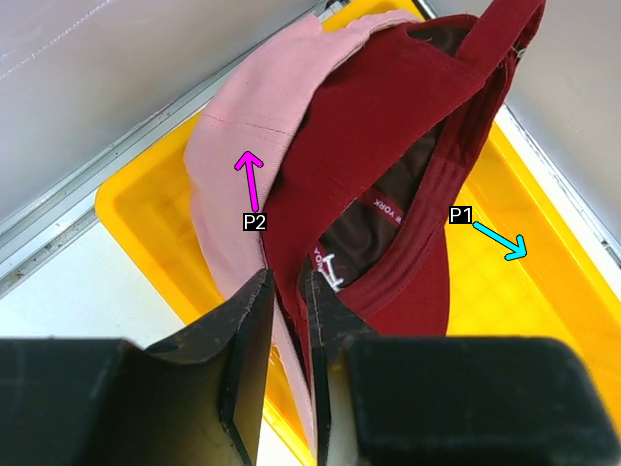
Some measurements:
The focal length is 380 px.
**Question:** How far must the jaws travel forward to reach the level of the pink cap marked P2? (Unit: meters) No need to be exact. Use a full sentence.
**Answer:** The forward offset of the pink cap marked P2 from the gripper's fingertips along the tool axis is 0.05 m.

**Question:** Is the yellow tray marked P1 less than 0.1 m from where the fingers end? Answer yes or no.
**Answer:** No

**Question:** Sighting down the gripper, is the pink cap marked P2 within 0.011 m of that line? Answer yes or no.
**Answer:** No

